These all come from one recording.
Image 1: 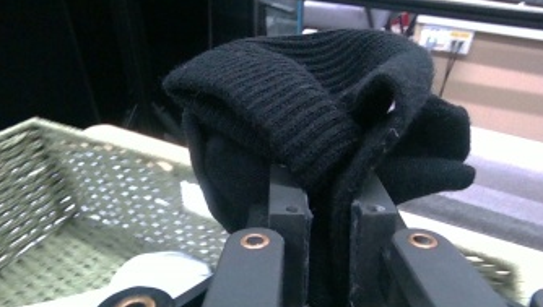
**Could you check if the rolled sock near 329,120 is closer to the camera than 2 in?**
nope

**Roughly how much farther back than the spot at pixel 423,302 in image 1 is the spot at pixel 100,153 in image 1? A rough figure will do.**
9 in

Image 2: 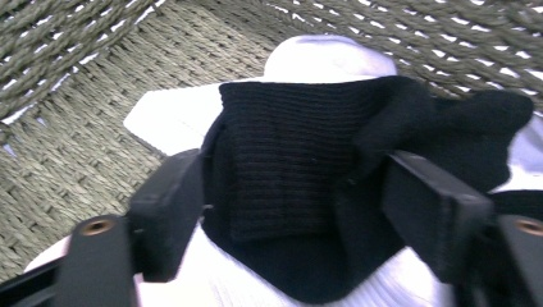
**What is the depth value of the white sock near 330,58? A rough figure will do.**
6 in

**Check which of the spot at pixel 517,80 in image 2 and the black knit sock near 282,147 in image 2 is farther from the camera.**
the spot at pixel 517,80 in image 2

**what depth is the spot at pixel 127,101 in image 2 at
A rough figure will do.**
7 in

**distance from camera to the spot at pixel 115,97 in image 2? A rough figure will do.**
7 in

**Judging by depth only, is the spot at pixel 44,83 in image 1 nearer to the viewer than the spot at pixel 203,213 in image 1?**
nope

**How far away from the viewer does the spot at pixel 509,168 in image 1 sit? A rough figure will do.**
66 in

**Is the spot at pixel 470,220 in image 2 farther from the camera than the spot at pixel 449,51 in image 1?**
nope

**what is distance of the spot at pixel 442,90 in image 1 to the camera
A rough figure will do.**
52 in

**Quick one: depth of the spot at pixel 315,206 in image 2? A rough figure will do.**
4 in

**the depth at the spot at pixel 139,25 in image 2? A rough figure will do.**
8 in

